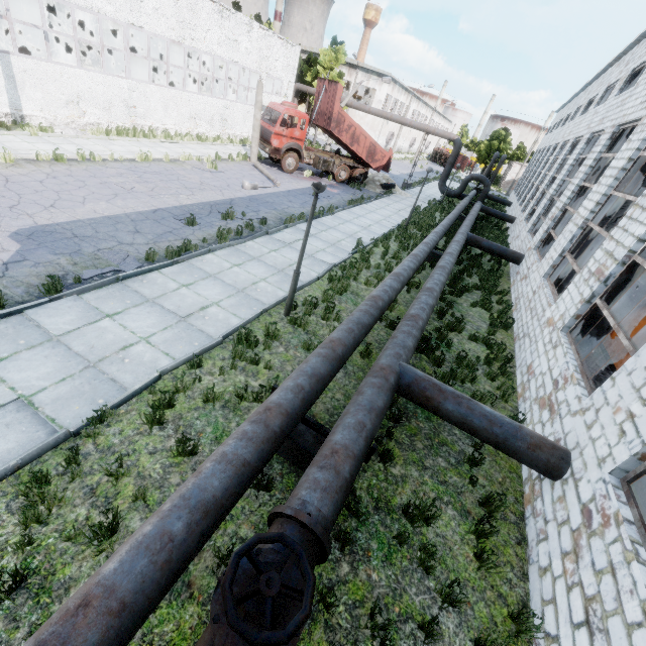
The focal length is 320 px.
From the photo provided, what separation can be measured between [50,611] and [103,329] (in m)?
4.49

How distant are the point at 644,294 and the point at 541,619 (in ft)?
23.7

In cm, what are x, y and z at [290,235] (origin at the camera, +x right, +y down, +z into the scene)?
(-132, -352, 1304)

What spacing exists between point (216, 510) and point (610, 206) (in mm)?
13759

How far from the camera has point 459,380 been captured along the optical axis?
815cm

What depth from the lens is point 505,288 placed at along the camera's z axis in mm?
15109

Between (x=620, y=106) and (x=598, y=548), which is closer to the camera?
(x=598, y=548)

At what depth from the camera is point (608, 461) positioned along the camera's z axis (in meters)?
4.40

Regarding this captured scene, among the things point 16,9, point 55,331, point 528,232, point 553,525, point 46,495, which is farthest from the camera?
point 16,9

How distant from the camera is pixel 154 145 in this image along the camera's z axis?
61.9ft

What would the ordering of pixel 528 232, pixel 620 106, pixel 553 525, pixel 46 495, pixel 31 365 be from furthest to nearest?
1. pixel 528 232
2. pixel 620 106
3. pixel 31 365
4. pixel 553 525
5. pixel 46 495

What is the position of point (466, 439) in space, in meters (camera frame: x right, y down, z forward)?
(2.95, 2.39, 6.62)

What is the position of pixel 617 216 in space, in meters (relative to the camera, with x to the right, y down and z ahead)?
(9.49, -3.43, 10.41)

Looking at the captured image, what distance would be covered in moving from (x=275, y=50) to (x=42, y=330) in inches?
1218

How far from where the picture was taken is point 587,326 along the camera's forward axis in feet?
26.7

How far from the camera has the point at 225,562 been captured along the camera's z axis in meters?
3.80

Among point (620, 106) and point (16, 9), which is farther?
point (16, 9)

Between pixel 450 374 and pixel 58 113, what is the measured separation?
22033mm

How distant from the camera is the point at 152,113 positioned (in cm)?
2048

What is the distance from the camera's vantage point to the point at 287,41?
27.5 meters

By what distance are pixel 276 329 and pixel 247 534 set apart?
4.04m

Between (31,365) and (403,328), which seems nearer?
(31,365)

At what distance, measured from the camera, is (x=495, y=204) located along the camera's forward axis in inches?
1425
